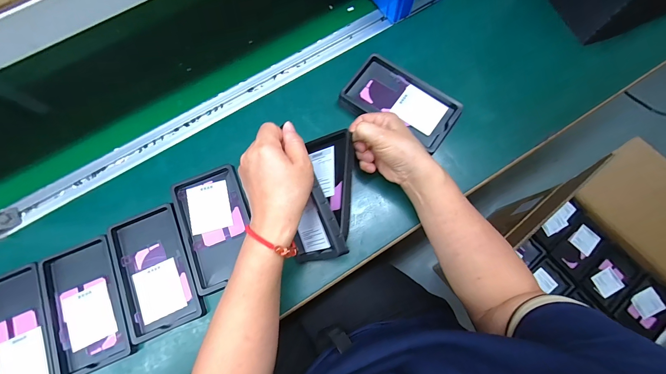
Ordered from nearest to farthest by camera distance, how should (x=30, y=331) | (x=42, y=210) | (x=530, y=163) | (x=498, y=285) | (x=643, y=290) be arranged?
(x=498, y=285) → (x=30, y=331) → (x=42, y=210) → (x=643, y=290) → (x=530, y=163)

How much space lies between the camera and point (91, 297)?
1.276ft

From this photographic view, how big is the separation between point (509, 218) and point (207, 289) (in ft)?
2.777

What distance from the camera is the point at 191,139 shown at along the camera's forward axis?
453mm

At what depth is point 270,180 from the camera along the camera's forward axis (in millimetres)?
284

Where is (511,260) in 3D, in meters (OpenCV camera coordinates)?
(0.212, 0.088, 0.347)

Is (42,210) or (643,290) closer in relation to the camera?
(42,210)

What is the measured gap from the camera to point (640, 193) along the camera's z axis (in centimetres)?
80.0

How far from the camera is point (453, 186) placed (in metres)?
0.354

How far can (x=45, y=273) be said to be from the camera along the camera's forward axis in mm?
389

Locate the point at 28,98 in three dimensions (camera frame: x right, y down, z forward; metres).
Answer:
(-0.648, -0.188, 0.622)

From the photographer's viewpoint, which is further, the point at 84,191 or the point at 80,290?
the point at 84,191

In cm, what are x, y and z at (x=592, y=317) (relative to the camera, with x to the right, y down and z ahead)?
(23.4, 11.8, 26.3)

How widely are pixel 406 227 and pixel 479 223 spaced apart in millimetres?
91

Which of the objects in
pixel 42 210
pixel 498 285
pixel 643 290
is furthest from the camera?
pixel 643 290

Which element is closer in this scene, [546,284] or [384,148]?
[384,148]

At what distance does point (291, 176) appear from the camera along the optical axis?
28.7 cm

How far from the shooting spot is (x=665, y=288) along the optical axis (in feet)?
2.359

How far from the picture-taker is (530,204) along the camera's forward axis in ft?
2.689

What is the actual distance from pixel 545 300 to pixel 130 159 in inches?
22.40

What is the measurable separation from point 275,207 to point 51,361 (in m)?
0.362

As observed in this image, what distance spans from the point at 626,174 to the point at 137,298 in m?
1.145

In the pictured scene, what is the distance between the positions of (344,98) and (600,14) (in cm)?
39.8
